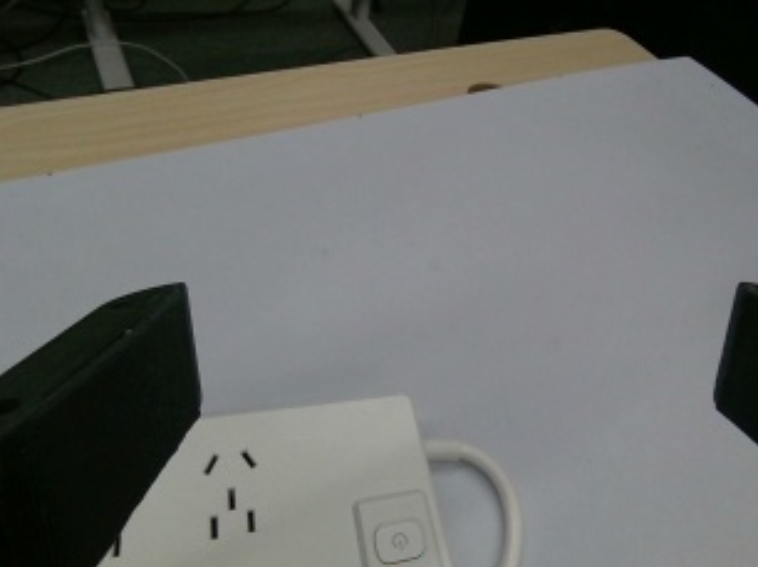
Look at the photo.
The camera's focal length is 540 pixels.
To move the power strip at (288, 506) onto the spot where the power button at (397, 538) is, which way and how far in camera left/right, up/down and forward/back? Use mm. 40 right, 11 down, 1 back
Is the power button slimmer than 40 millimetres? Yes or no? Yes.
